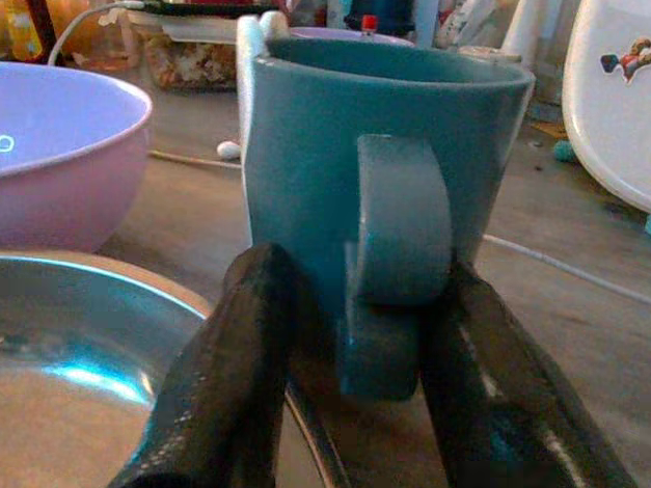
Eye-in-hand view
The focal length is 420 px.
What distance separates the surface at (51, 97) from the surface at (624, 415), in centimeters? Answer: I'd say 26.2 cm.
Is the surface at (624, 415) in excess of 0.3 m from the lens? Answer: No.
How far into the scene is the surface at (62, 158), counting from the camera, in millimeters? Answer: Roughly 119 mm from the viewpoint.
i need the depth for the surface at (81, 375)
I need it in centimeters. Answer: It's roughly 12.2 cm from the lens.
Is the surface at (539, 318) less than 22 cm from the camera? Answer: Yes.
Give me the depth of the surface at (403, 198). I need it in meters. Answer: Estimated at 0.070 m.
